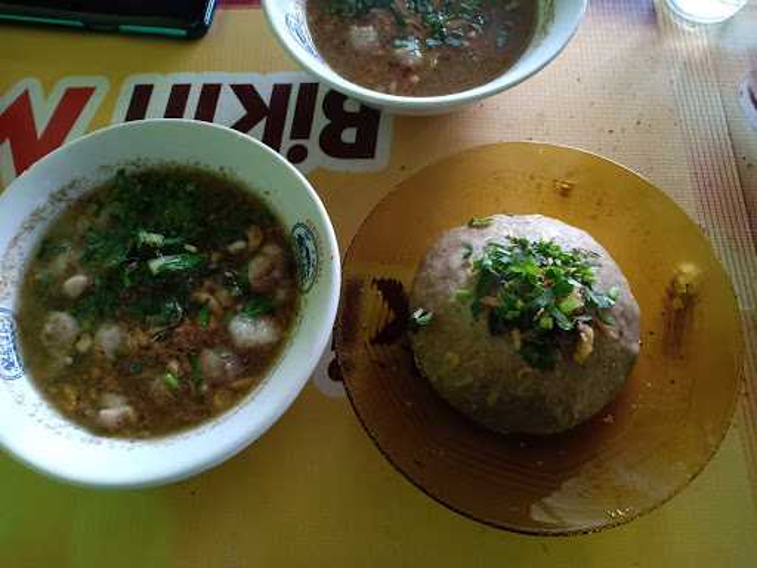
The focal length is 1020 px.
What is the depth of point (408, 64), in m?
0.612
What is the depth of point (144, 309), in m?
0.514
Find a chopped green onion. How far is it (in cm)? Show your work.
Position in the image: (175, 264)
Opposite edges: (148, 266), (203, 259)
Size in the image = √((203 − 148)² + (266 − 259)²) = 55 px
Real size ≈ 2.8 cm
Distance from the camera = focal length × real size ÷ size in the image = 1020 × 2.8 ÷ 55 = 51.9 cm
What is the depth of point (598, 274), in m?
0.517
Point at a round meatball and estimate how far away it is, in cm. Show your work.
Position in the image: (497, 357)
Opposite edges: (414, 283), (615, 392)
Size in the image = √((615 − 414)² + (392 − 283)²) = 229 px
Real size ≈ 11.3 cm
Distance from the camera = focal length × real size ÷ size in the image = 1020 × 11.3 ÷ 229 = 50.3 cm
